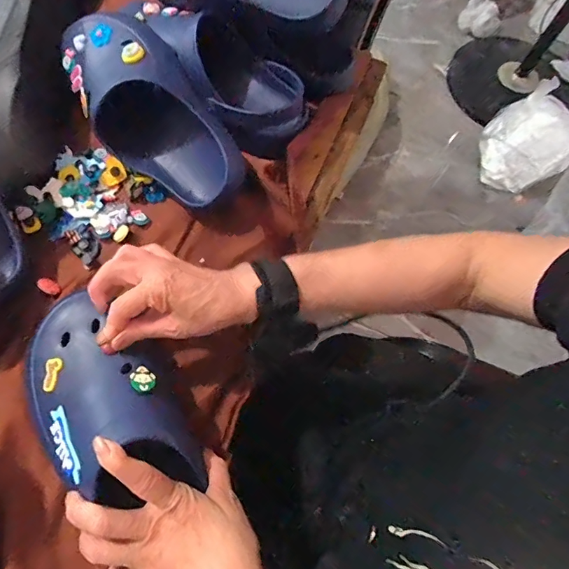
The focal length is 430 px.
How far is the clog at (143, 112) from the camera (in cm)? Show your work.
Opposite edges: (83, 17), (213, 210)
Real size ≈ 26.0 cm
Size in pixels = sqrt((213 - 83)^2 + (210 - 17)^2) = 233 px
Distance = focal length * real size / size in pixels = 430 * 26.0 / 233 = 48.0 cm
